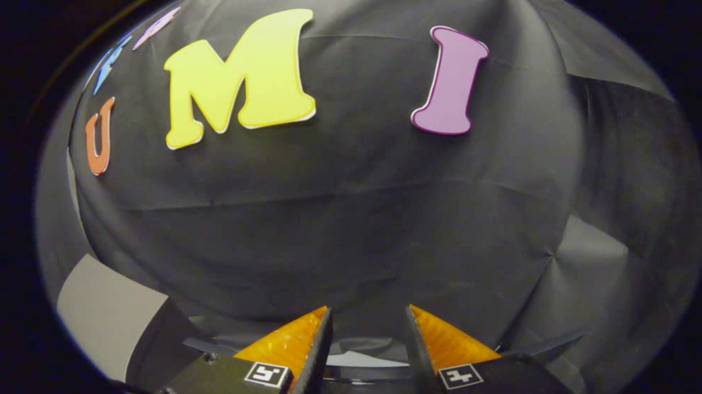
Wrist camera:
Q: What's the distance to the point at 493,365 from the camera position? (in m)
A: Approximately 0.050 m.
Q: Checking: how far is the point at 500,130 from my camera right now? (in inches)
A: Approximately 14.5 in.
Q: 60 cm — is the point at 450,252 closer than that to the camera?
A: Yes.
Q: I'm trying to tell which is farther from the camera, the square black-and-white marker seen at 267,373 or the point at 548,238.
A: The point at 548,238.
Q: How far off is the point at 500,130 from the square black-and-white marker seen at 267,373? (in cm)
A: Approximately 51.3 cm.
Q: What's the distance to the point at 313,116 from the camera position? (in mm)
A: Approximately 372 mm.
